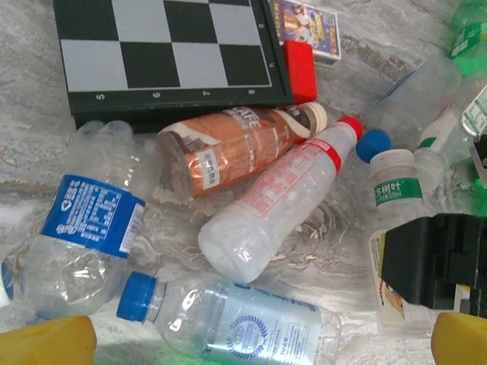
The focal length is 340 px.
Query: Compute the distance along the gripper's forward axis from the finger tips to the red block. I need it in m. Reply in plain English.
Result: 0.296 m forward.
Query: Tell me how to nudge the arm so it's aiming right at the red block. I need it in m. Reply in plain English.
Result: Just 0.036 m right and 0.067 m up.
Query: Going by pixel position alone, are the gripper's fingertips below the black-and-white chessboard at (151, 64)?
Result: Yep.
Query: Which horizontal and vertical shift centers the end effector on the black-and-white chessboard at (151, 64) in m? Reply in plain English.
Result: You'd go 0.086 m left and 0.060 m up.
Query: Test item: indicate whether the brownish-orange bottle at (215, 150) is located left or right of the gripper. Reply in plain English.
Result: My answer: left.
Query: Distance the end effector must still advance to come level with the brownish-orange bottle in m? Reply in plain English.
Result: 0.167 m ahead.
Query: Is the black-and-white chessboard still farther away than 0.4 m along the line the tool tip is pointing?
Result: nope
